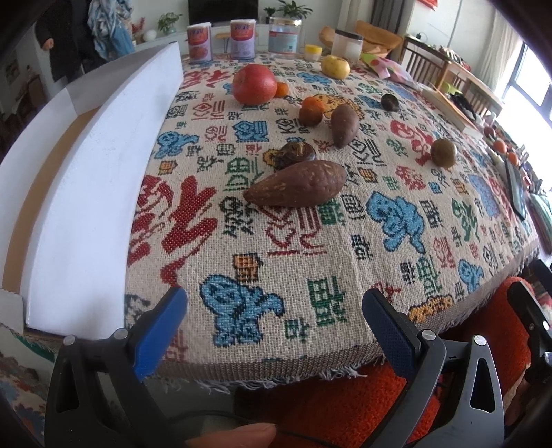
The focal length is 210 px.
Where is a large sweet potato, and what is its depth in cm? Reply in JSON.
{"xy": [305, 184], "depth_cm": 16.2}
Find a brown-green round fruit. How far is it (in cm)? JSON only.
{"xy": [443, 150], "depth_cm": 22.5}
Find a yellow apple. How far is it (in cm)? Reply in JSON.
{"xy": [336, 67], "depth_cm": 34.8}
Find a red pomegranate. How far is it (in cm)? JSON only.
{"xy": [254, 84], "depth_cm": 23.6}
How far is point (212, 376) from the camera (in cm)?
12.6
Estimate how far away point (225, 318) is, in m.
0.141
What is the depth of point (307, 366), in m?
0.131
